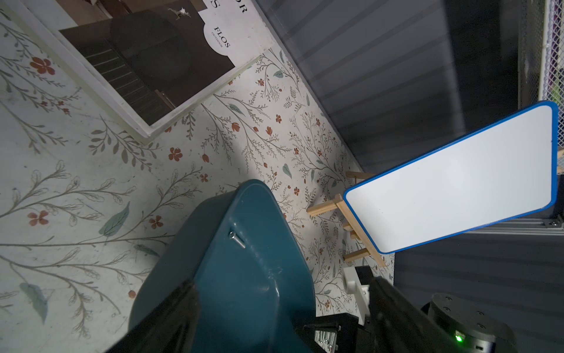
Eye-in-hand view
Question: For the next grasp on the wooden easel at pixel [350, 214], shift left or shift right? Reply in plain English.
Answer: That's right.

Question: What's the forward offset of the wooden easel at pixel [350, 214] from the fingertips along the tool axis? Reply in plain English.
Answer: 0.24 meters or so.

